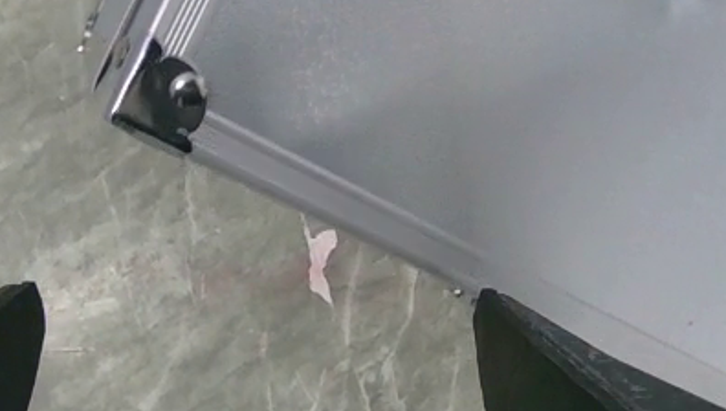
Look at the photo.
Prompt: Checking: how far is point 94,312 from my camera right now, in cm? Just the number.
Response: 29.7

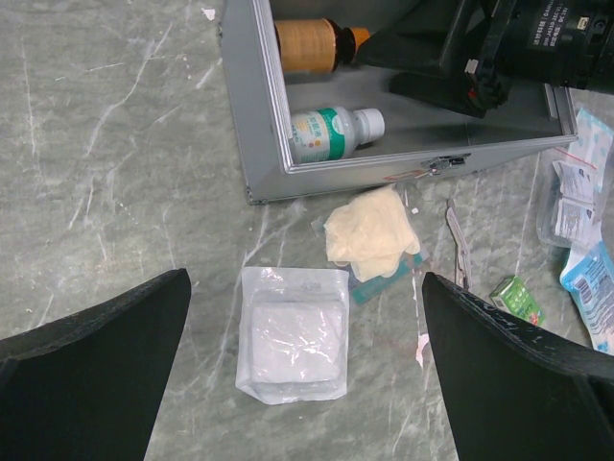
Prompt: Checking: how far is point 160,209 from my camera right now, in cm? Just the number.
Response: 33.2

